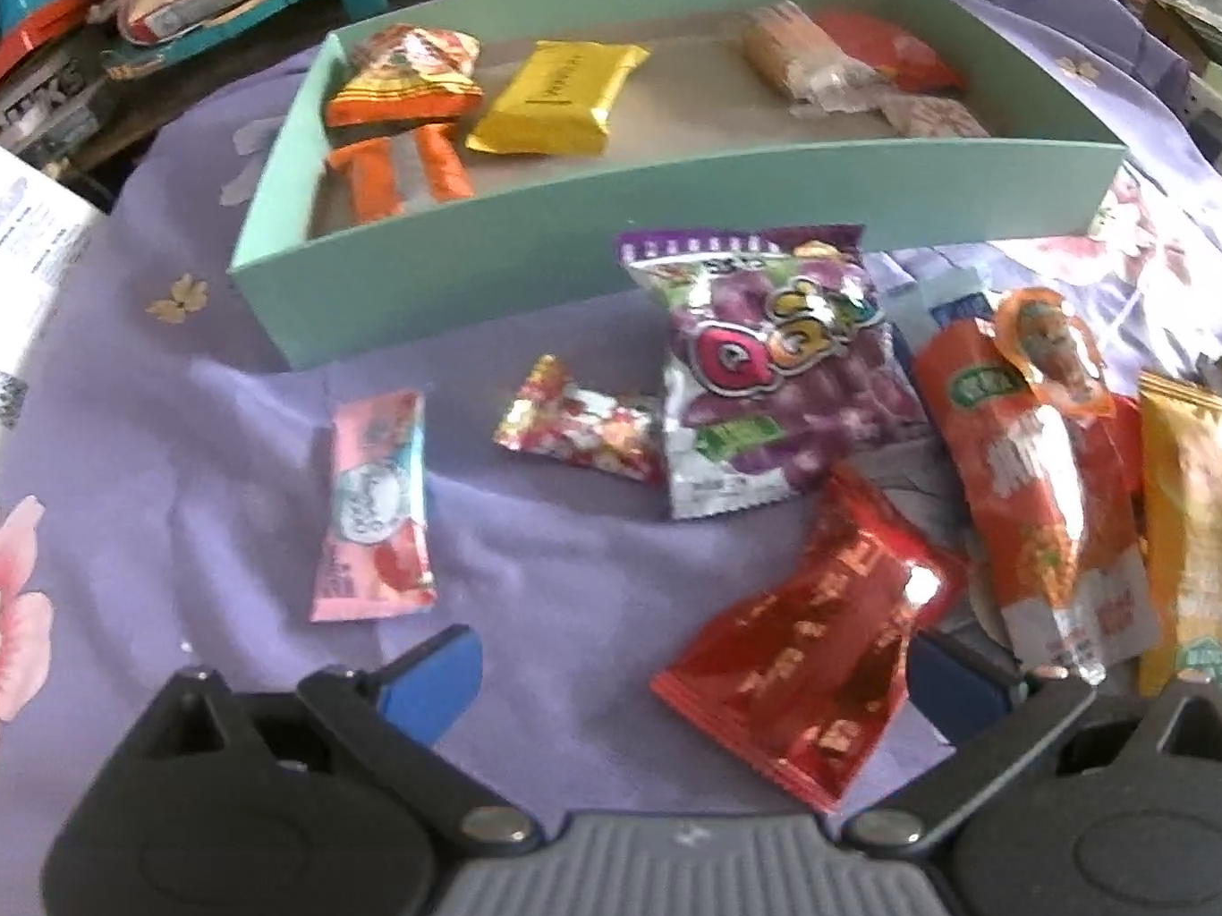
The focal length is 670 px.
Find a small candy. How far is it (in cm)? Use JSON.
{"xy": [580, 420], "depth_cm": 20.3}
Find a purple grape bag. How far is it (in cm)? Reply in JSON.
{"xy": [754, 371], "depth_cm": 20.8}
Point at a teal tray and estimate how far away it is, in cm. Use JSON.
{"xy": [594, 255], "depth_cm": 22.9}
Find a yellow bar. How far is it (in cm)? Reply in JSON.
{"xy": [555, 97], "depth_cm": 28.5}
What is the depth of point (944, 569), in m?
0.182
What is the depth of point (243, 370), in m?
0.228
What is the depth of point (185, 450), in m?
0.211
